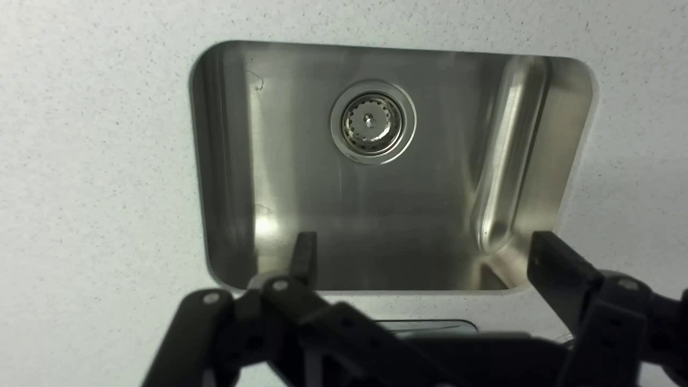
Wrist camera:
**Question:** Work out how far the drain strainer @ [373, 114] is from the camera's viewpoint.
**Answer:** 541 millimeters.

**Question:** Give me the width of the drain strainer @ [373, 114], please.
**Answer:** 116 millimeters.

